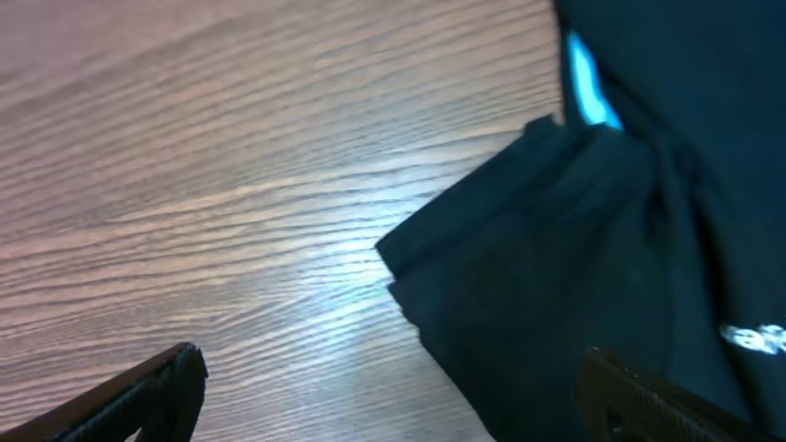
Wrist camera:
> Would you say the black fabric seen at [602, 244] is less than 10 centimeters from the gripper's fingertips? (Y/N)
N
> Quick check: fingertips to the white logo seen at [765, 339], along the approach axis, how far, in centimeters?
Looks like 8.4 centimeters.
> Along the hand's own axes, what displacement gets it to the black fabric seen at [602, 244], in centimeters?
Move the gripper 11.9 centimeters to the right, 3.4 centimeters down and 12.6 centimeters forward.
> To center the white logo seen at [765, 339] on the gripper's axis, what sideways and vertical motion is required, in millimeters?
To center the white logo seen at [765, 339] on the tool axis, the gripper moves 187 millimeters to the right and 65 millimeters down.
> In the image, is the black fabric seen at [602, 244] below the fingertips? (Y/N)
N.
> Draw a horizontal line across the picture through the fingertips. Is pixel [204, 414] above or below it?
Pixel [204, 414] appears below the fingertips in the picture.
